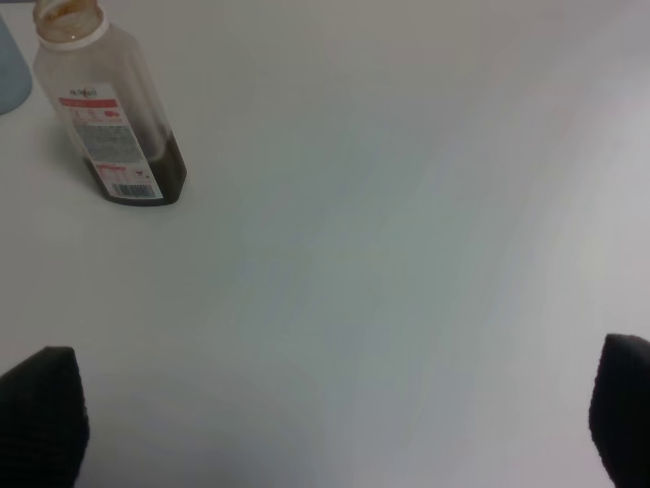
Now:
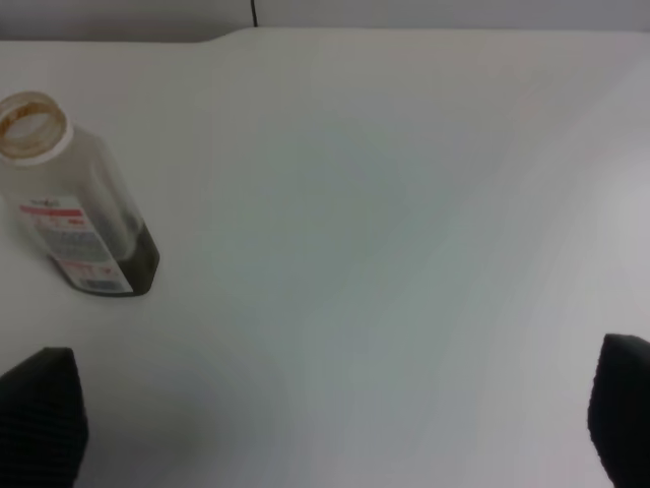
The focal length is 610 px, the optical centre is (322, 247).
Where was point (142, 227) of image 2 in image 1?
[170, 135]
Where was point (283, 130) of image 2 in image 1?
[299, 66]
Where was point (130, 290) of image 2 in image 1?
[160, 196]
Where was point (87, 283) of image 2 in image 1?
[120, 189]
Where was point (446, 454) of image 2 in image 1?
[458, 324]
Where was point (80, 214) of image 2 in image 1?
[116, 104]
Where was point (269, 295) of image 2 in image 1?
[289, 201]
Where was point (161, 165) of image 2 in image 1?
[186, 99]
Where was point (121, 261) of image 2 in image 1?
[152, 162]
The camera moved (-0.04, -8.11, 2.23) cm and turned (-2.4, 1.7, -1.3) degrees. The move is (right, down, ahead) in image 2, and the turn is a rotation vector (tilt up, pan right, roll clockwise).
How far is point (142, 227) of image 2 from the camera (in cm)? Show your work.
Match in image 1: (170, 135)
Lens distortion: small
Corrected for the turn = (170, 135) rotated by (2.4, -1.7, 1.3) degrees = (152, 104)
Shift in y = 104 − 227 = -123 px
Pixels from centre = 104 − 247 = -143 px
Depth = (focal length × move down − pixels from centre × move ahead) ÷ shift = (610 × (-8.11) − (-143) × 2.23) ÷ (-123) = (-4947.1 − (-318.89)) ÷ (-123) = -4628.21 ÷ (-123) = 37.6 cm
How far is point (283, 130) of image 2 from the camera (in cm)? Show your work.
Match in image 1: (299, 66)
Lens distortion: small
Corrected for the turn = (299, 66) rotated by (2.4, -1.7, 1.3) degrees = (285, 37)
Shift in y = 37 − 130 = -93 px
Pixels from centre = 37 − 247 = -210 px
Depth = (focal length × move down − pixels from centre × move ahead) ÷ shift = (610 × (-8.11) − (-210) × 2.23) ÷ (-93) = (-4947.1 − (-468.3)) ÷ (-93) = -4478.8 ÷ (-93) = 48.2 cm
